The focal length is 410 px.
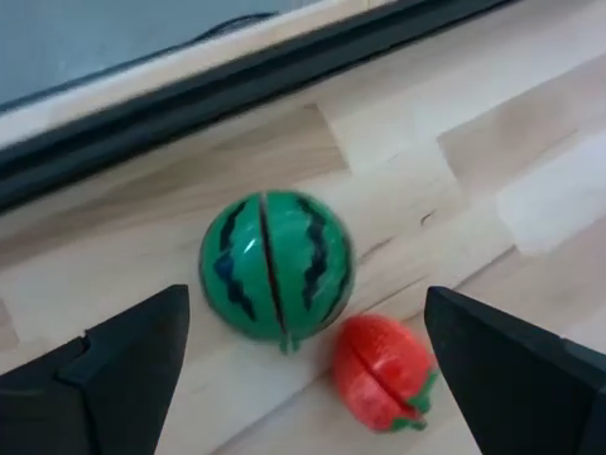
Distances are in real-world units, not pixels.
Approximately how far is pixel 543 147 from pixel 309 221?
18.3cm

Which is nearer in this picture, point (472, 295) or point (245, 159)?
point (245, 159)

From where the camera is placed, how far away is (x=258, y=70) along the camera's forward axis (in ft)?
0.637

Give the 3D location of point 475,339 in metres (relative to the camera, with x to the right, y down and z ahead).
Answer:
(0.036, 0.023, 0.087)

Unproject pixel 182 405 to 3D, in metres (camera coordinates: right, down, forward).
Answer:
(-0.054, 0.079, 0.177)

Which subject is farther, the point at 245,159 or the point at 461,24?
the point at 461,24

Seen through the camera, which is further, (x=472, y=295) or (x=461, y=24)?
(x=461, y=24)

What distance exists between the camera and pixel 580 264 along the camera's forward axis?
0.815 feet

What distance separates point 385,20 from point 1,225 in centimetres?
21.1

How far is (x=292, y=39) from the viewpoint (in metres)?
0.202

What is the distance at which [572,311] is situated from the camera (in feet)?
0.793

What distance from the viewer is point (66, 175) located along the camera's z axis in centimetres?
16.6

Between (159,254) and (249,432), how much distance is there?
3.59 inches

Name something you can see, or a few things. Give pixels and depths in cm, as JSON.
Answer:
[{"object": "red strawberry", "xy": [381, 370], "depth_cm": 16.7}, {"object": "black frame rail", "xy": [181, 114], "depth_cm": 17.9}, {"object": "striped dark-green melon", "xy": [278, 264], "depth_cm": 13.9}]

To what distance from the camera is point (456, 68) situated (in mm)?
246

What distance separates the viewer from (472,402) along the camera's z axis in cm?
8.9

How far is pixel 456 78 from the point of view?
0.245 meters

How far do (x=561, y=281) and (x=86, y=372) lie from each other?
0.257 metres
